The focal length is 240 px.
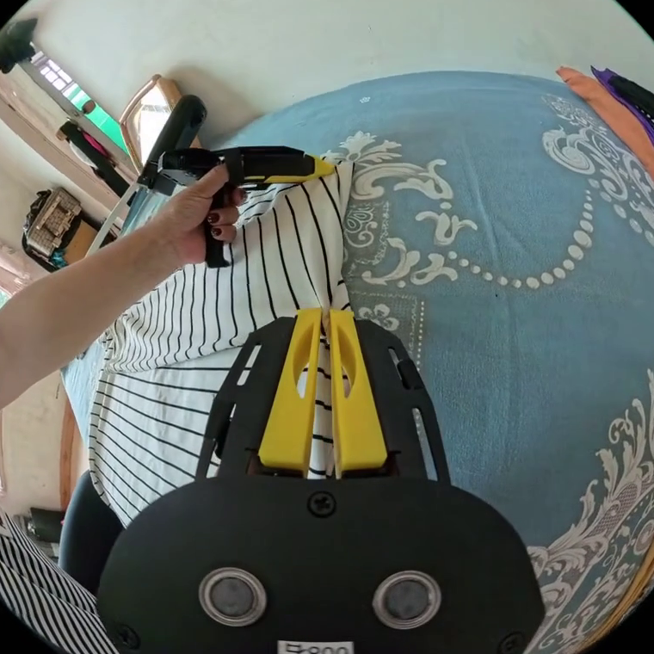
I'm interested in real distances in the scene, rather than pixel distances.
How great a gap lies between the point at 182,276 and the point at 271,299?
230mm

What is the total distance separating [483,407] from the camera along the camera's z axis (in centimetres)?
15.2

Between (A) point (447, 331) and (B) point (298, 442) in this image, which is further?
(A) point (447, 331)

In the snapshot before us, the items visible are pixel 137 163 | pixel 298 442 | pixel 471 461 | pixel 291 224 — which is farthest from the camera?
pixel 137 163

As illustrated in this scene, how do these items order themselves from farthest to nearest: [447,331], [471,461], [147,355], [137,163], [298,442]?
[137,163] → [147,355] → [447,331] → [471,461] → [298,442]

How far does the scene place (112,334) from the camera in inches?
16.91

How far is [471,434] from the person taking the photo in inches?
5.84

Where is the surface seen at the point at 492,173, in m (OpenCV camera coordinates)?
(0.198, -0.178, 0.210)

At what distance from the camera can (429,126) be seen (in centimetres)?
27.4

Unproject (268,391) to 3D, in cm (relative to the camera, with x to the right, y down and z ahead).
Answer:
(-1.9, 2.2, 7.7)

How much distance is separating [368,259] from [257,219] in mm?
192

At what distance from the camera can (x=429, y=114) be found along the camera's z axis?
0.929 ft

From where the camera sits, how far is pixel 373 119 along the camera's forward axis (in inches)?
13.07

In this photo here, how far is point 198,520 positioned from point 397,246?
0.828 ft

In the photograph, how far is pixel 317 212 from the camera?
10.68 inches

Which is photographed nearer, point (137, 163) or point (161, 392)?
point (161, 392)

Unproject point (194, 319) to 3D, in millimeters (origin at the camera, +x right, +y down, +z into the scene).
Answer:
(-192, -10, 317)

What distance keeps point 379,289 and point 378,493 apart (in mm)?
195

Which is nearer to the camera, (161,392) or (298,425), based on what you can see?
(298,425)

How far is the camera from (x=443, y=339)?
18.3cm

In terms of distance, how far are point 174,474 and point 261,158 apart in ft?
1.294

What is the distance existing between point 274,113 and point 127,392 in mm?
826

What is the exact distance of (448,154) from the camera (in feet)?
0.800
